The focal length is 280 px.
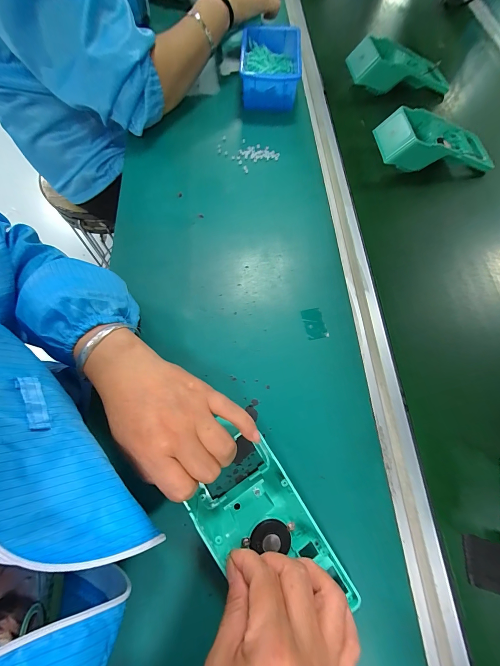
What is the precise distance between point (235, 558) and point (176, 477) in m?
0.076

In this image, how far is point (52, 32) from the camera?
1.246ft

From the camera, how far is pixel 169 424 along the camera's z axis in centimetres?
21.2

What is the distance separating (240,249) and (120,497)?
30.1 cm

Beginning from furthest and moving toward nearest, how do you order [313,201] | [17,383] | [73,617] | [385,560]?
[313,201] > [385,560] > [17,383] > [73,617]

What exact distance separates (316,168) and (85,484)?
1.552ft

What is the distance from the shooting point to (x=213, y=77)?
20.90 inches

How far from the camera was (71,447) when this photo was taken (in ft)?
0.619

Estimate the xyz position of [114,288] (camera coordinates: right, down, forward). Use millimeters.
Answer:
(-141, -47, 294)

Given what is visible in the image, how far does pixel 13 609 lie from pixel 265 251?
37.9 centimetres

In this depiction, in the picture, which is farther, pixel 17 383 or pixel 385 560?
pixel 385 560

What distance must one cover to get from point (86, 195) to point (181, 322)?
1.702ft

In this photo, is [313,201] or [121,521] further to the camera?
[313,201]

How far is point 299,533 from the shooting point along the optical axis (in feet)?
0.810

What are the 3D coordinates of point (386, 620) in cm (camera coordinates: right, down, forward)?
(11.6, 24.6, 24.0)

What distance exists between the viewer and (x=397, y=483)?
0.917 feet

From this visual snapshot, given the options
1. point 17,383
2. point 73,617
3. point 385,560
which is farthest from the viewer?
point 385,560

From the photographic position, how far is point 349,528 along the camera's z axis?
26.9cm

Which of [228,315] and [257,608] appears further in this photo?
[228,315]

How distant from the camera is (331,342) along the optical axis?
33.1 centimetres

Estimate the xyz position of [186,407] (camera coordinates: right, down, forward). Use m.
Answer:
(-0.050, 0.059, 0.223)

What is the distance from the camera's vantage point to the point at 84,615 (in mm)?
165

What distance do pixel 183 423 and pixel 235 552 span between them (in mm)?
106
